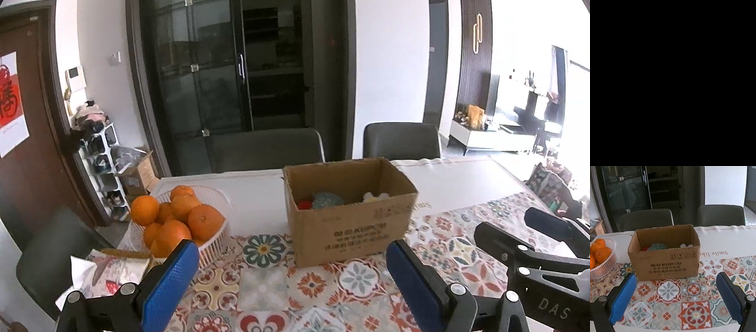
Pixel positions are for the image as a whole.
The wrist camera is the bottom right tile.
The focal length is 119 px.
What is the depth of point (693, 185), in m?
1.551
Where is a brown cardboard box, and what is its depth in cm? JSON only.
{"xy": [666, 261], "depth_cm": 38.0}
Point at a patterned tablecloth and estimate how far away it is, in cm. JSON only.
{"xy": [693, 294], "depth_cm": 38.5}
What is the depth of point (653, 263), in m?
0.381
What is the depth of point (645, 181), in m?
1.391
